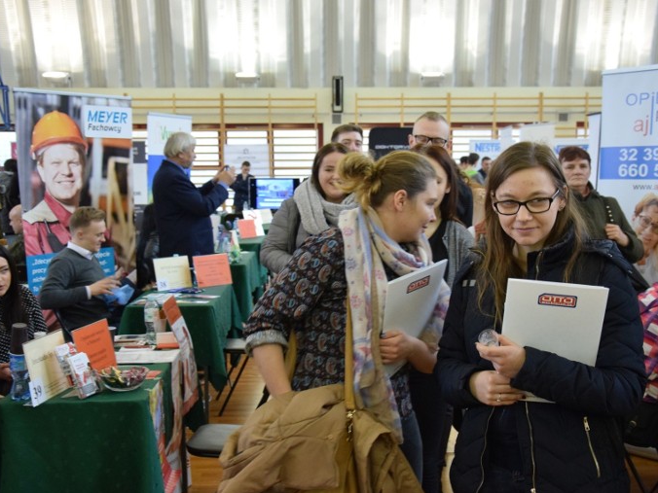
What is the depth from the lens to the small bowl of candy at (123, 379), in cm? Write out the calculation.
Opposite edges: (98, 377), (147, 376)
Actual span across the view ≈ 17.7 cm
Span in pixels = √((147 - 98)² + (377 - 376)²) = 49 px
Focal length ≈ 640 px
Distance = focal length × actual span / span in pixels = 640 × 17.7 / 49 = 231.2 cm
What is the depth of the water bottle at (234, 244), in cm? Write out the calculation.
Opposite edges: (235, 230), (234, 261)
Actual span across the view ≈ 28.1 cm
Span in pixels = √((235 - 234)² + (261 - 230)²) = 31 px
Distance = focal length × actual span / span in pixels = 640 × 28.1 / 31 = 580.1 cm
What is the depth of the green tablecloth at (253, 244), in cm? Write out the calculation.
Opposite edges: (238, 241), (264, 241)
Actual span across the view ≈ 27.8 cm
Span in pixels = 264 - 238 = 26 px
Distance = focal length × actual span / span in pixels = 640 × 27.8 / 26 = 684.3 cm
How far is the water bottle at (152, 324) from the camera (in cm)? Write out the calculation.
Opposite edges: (150, 296), (152, 345)
Actual span across the view ≈ 22.3 cm
Span in pixels = √((152 - 150)² + (345 - 296)²) = 49 px
Distance = focal length × actual span / span in pixels = 640 × 22.3 / 49 = 291.3 cm
